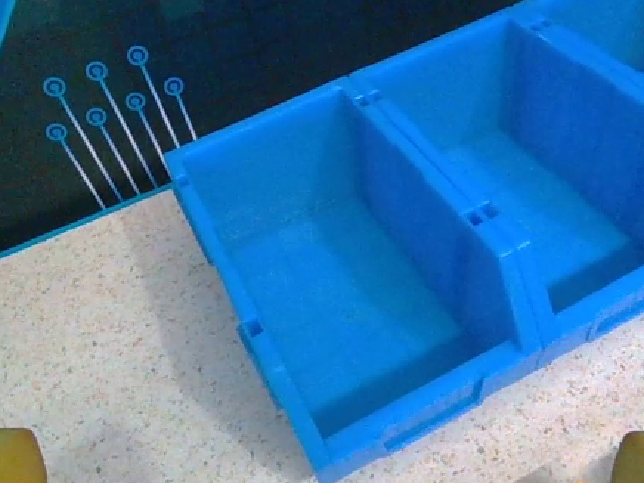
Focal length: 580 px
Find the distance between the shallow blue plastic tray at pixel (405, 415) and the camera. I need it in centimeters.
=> The depth is 32.6 centimeters.
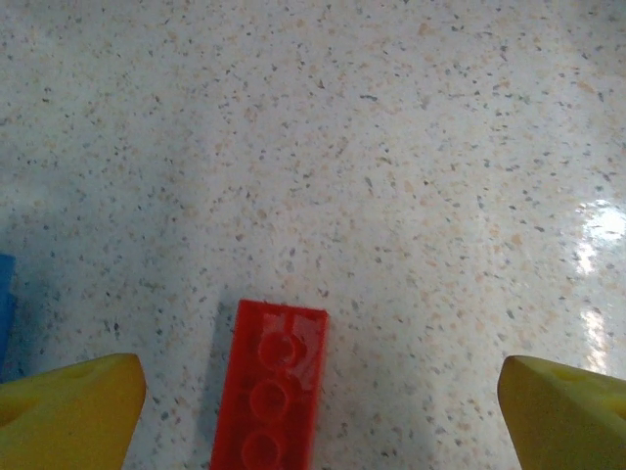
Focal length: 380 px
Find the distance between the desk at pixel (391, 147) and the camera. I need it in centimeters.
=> The depth is 16.8 centimeters.
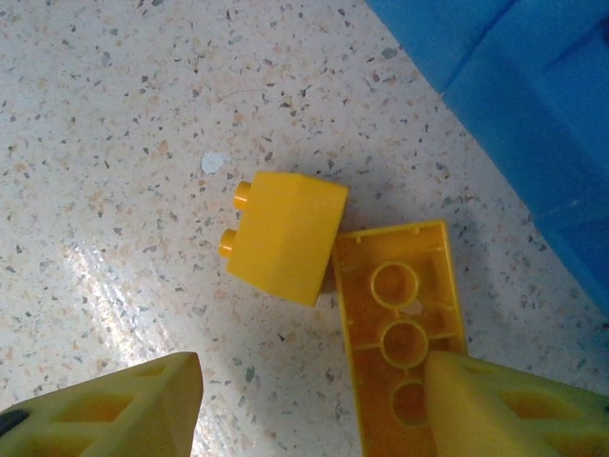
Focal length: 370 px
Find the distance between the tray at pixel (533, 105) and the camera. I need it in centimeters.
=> The depth is 7.2 centimeters.
